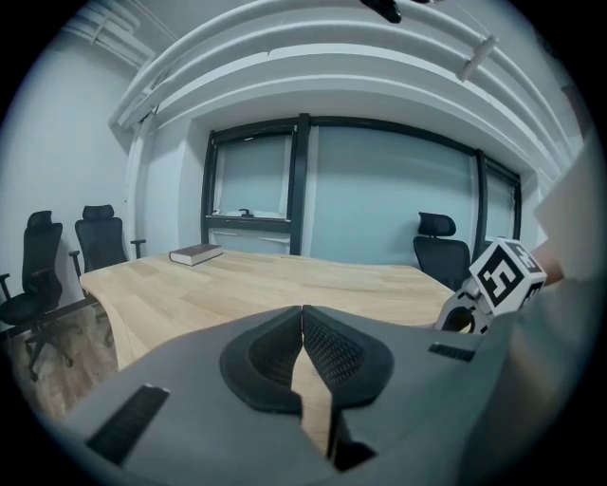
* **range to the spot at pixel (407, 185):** 93.8 cm
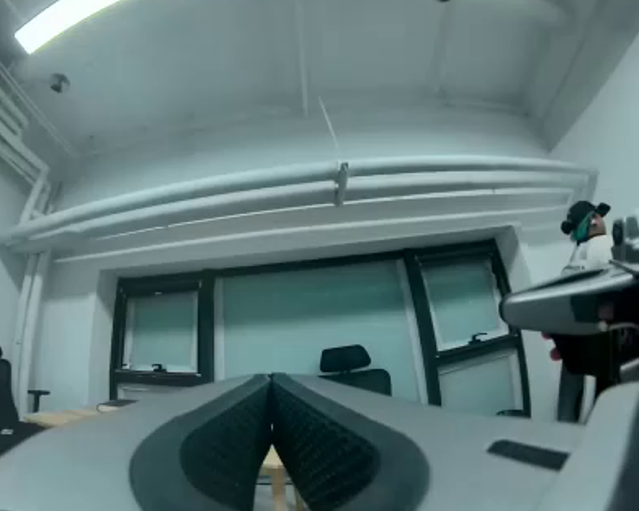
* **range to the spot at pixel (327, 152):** 199.7 cm
